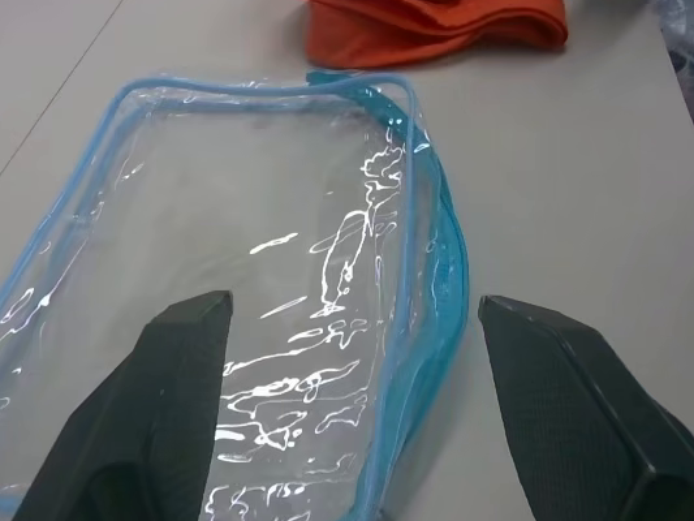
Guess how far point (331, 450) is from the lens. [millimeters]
189
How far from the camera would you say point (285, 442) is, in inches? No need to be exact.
8
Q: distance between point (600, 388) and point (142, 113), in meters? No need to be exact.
0.35
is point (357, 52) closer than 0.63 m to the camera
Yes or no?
yes
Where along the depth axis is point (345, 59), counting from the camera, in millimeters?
341
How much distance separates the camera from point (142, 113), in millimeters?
349
